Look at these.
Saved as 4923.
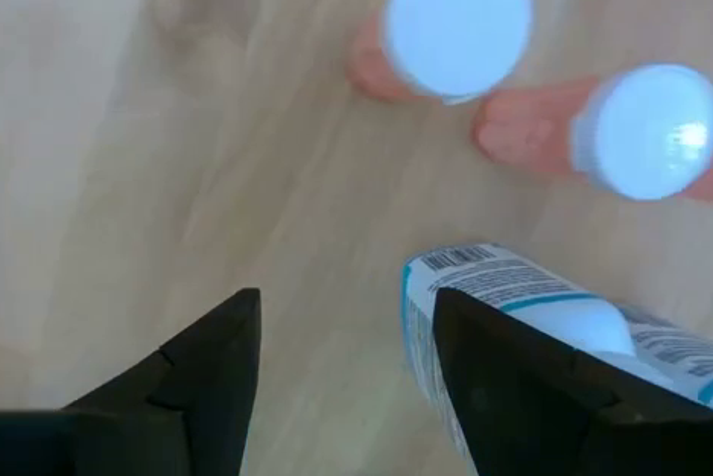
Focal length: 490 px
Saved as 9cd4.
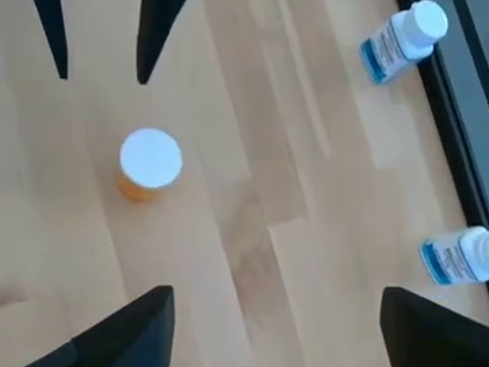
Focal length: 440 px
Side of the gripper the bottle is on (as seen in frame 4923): right
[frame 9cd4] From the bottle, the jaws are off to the right as seen in the photo.
